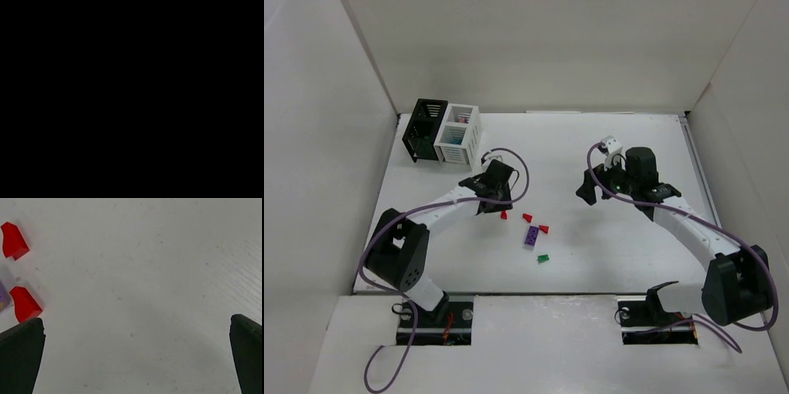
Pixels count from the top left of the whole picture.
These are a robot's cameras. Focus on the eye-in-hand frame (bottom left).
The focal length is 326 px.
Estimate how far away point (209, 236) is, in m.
0.286
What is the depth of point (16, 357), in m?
0.117
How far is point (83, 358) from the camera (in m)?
0.297
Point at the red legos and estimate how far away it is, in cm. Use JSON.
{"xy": [14, 240], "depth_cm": 31.3}
